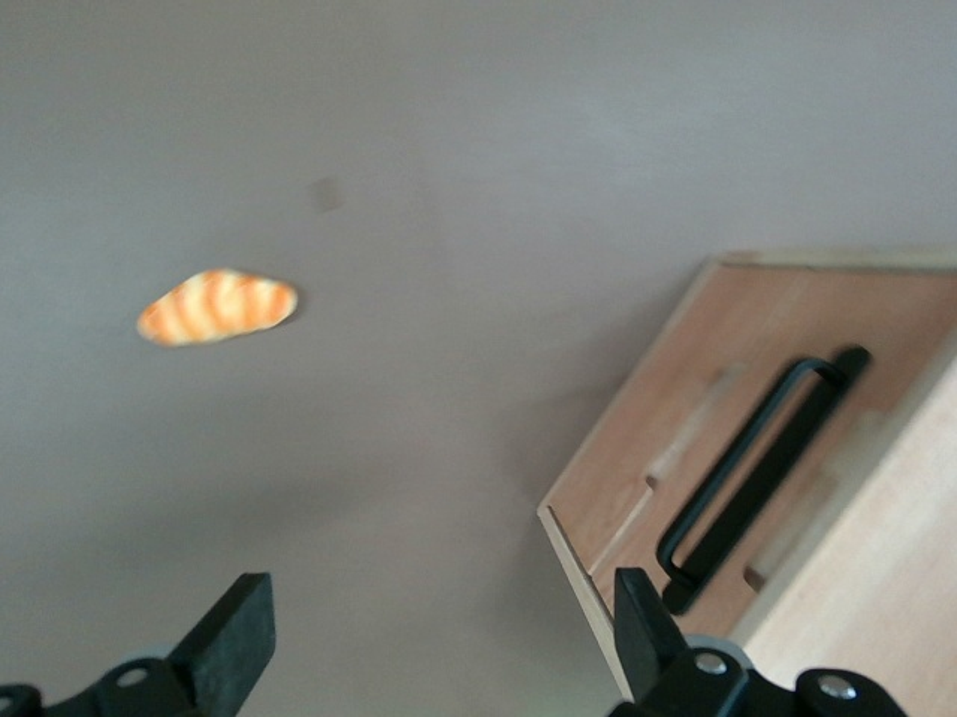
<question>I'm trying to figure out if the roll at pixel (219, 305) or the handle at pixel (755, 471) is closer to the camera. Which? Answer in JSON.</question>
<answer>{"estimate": "handle"}</answer>
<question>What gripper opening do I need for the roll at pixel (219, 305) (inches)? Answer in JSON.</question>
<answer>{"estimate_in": 2.5}</answer>
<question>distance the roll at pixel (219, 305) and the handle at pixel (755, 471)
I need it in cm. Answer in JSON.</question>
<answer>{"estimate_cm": 46.5}</answer>
